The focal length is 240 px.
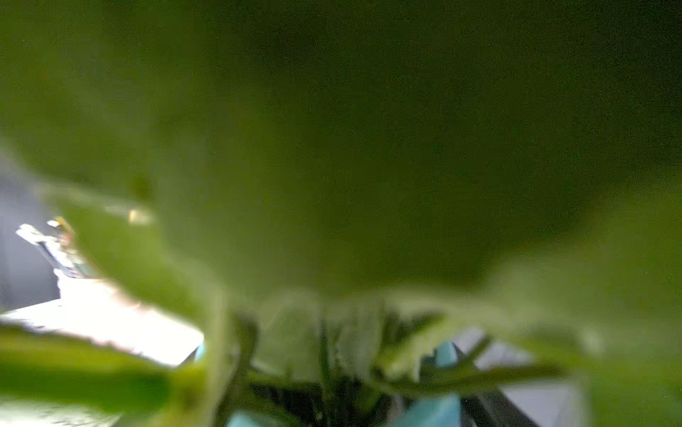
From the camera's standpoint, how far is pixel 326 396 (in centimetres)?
7.2

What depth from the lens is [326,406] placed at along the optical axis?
0.07m

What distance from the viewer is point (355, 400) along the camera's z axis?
0.216ft

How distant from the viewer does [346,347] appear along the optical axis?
0.07 metres

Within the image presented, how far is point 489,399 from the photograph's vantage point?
0.07m

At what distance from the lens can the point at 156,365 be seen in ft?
0.19
